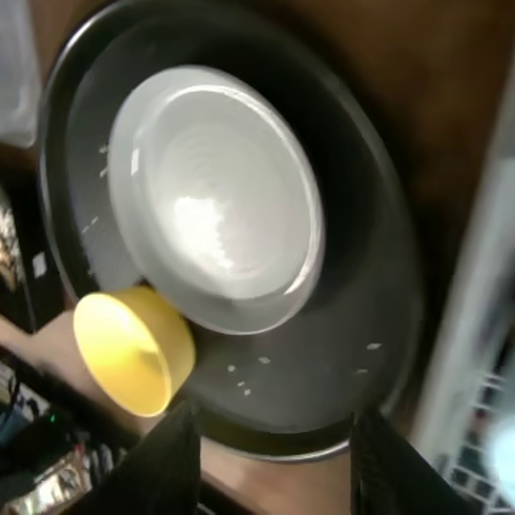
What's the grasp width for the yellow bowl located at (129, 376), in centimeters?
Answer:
approx. 11.3 centimeters
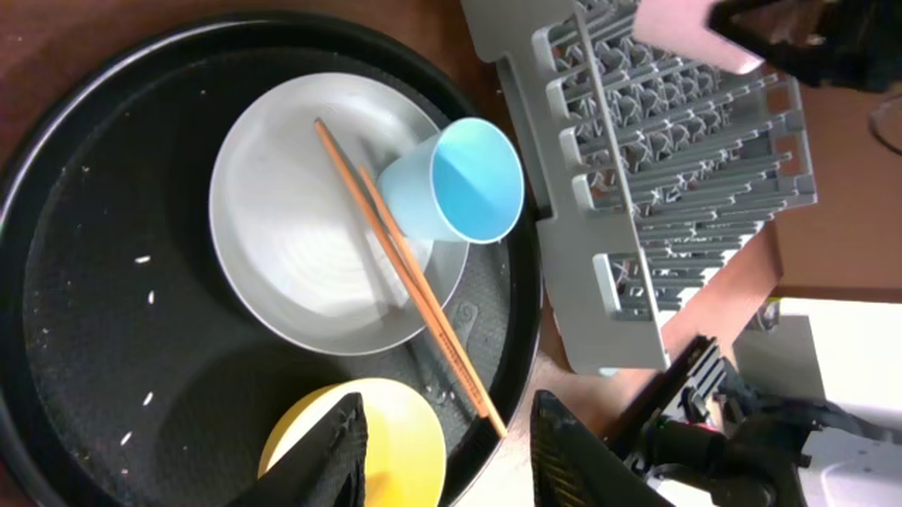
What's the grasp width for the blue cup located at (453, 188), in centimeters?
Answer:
approx. 9.0 centimeters
